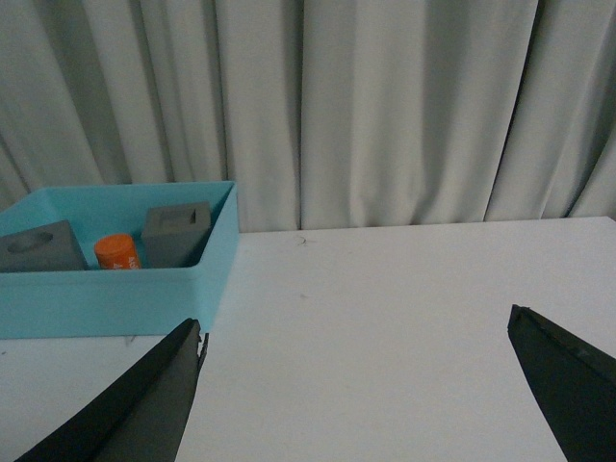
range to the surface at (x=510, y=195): 63.9 cm
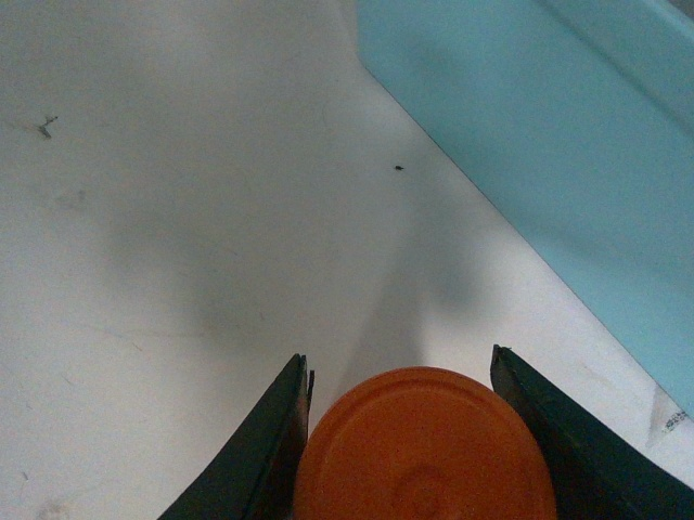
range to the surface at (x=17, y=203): 17.4 cm
